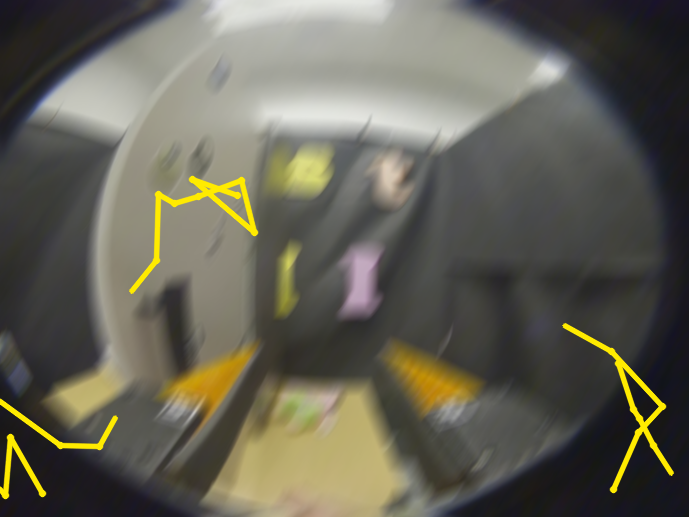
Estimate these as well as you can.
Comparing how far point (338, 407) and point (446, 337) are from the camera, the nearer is point (338, 407).
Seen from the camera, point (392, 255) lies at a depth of 0.974 metres.
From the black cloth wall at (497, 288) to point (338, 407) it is 0.839 metres.
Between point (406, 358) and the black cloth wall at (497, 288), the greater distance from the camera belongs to the black cloth wall at (497, 288).
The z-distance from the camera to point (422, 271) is 0.974 metres.
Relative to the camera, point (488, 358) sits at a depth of 0.760 metres.
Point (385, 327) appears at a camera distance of 0.974 metres.
